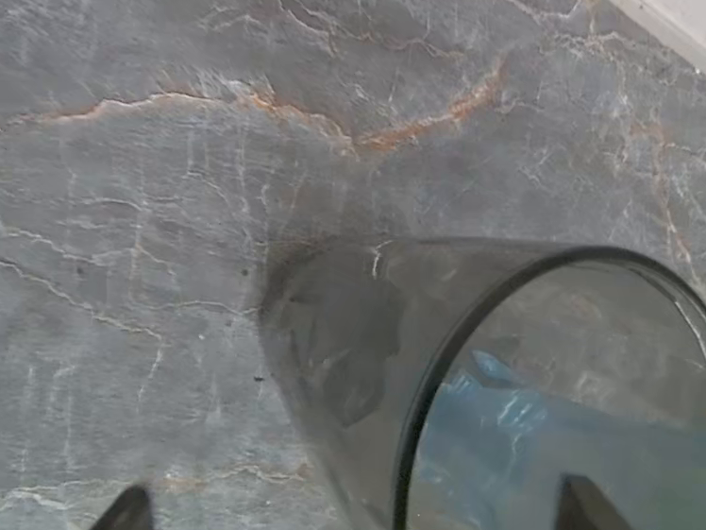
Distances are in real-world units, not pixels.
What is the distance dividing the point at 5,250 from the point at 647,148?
28.0cm

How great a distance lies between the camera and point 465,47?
0.26m

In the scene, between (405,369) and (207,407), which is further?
(207,407)

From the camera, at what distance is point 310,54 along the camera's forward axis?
23.6cm

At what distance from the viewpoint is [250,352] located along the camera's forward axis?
242 millimetres

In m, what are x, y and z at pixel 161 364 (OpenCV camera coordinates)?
(-0.067, 0.030, 0.231)

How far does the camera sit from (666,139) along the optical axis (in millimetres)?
311

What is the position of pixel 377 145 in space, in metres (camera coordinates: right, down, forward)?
(0.010, -0.046, 0.252)

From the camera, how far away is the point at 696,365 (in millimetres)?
138

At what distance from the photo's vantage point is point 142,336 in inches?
8.93

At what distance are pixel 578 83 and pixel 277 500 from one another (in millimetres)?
210

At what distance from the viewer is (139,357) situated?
0.746 ft

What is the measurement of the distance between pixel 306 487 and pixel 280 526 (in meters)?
0.02

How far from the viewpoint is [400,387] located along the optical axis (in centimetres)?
11.7

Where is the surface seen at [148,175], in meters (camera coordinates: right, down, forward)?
(-0.071, -0.030, 0.220)

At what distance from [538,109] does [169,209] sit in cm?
16.6

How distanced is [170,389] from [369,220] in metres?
0.09

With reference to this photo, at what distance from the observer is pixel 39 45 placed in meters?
0.20

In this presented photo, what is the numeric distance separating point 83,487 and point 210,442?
0.139 ft
